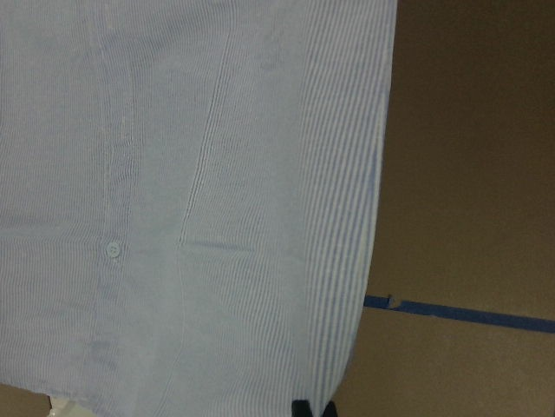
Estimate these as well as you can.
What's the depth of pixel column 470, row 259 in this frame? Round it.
Estimated at 29 cm.
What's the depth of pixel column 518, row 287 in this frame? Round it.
Estimated at 28 cm.
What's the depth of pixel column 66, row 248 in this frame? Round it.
Estimated at 36 cm.
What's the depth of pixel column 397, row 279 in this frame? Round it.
Estimated at 31 cm.
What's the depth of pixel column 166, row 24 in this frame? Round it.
Estimated at 33 cm.
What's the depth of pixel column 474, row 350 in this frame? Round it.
Estimated at 30 cm.
